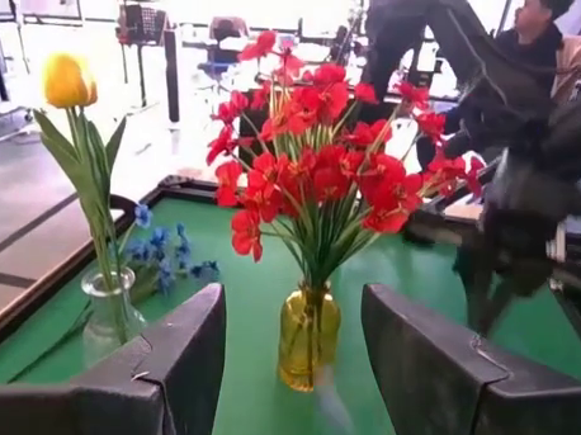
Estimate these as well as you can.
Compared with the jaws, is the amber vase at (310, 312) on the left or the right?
right
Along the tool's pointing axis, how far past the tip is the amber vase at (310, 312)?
27.2 cm
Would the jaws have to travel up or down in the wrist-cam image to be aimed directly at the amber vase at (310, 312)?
down
